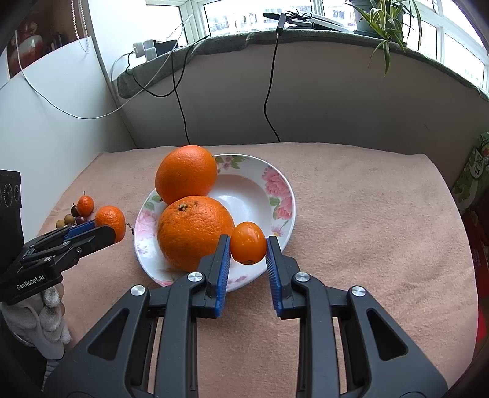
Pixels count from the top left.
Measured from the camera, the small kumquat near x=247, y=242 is 4.3 inches away.
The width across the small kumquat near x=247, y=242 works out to 0.9 inches.
